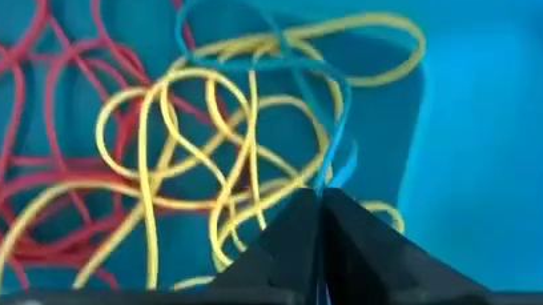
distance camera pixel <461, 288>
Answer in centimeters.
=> Looks like 6.1 cm.
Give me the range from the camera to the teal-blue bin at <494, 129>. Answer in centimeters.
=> Roughly 13.6 cm.
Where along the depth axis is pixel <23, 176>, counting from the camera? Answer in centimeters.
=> It's about 13.4 cm away.
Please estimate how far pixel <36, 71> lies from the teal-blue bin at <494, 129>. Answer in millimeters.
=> Roughly 143 mm in a straight line.
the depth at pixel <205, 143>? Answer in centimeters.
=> 14.5 cm from the camera.
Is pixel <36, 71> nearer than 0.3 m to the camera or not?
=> yes
